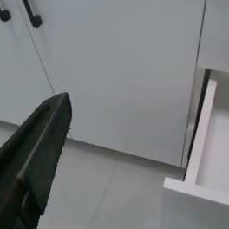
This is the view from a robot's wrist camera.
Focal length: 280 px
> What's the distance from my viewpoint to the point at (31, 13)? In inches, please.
approx. 24.2 inches
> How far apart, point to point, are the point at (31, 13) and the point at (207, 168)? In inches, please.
approx. 19.9 inches
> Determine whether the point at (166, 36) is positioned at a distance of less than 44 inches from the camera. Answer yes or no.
yes
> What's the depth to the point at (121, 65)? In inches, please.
approx. 26.1 inches
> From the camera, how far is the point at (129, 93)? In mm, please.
approx. 728 millimeters
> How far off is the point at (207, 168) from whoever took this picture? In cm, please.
approx. 62.0 centimeters
